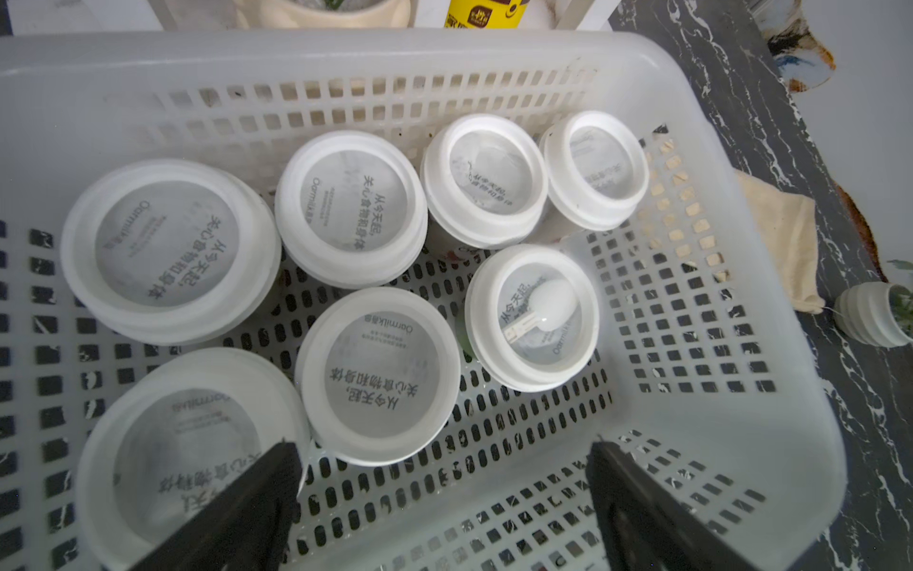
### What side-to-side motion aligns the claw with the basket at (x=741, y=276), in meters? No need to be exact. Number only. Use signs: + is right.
0.17

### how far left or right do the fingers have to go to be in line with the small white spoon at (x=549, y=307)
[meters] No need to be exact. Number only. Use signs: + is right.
0.05

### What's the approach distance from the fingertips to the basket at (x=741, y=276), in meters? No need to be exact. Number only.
0.10

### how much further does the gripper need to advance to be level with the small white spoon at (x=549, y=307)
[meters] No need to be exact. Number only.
0.08

